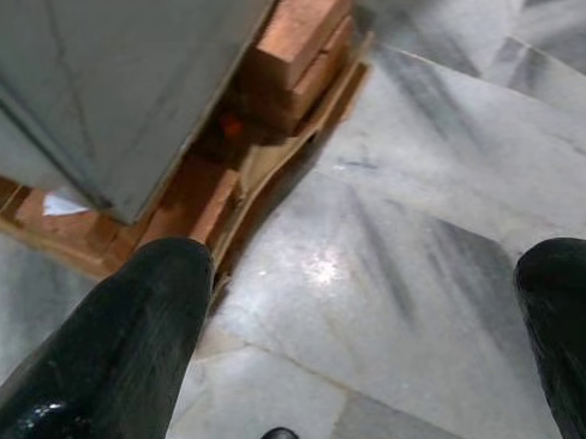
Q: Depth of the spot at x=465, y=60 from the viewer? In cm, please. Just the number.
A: 91.5
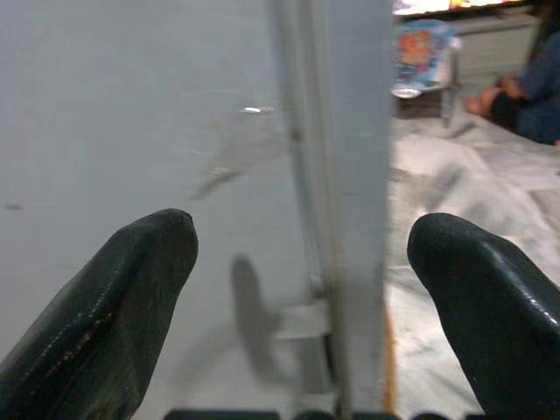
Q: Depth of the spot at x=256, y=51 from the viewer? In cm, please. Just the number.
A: 14.0
